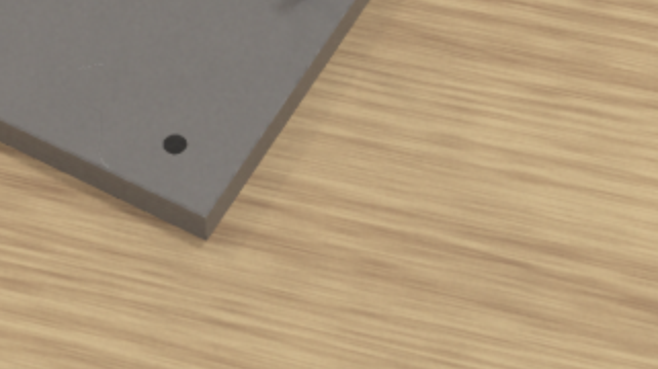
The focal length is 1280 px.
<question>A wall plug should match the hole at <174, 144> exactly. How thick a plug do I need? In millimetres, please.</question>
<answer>6</answer>
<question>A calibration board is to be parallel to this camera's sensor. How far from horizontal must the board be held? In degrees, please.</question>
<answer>34</answer>
